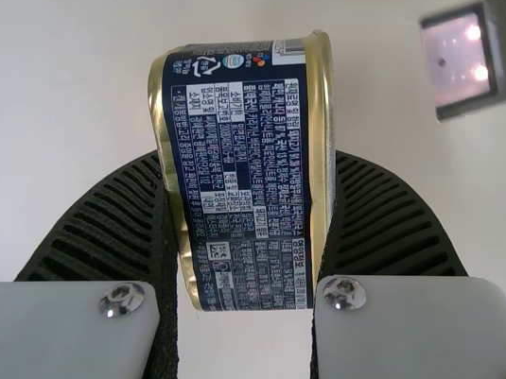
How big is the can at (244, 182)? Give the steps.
Actual size: about 7.8 cm
Endpoints: (238, 43), (250, 309)
Size in pixels = sqrt((250 - 238)^2 + (309 - 43)^2) = 266 px
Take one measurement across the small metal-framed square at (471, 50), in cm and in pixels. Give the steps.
Actual size: about 5.8 cm
Endpoints: (461, 7), (484, 106)
Size in pixels = sqrt((484 - 461)^2 + (106 - 7)^2) = 102 px
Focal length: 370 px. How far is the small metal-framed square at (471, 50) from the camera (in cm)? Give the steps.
Distance from the camera = focal length * actual size / size in pixels = 370 * 5.8 / 102 = 21.0 cm
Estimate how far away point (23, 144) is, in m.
0.20
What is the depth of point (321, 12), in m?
0.20
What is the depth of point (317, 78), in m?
0.09
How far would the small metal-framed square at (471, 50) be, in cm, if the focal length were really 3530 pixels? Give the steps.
Distance from the camera = focal length * actual size / size in pixels = 3530 * 5.8 / 102 = 200.7 cm
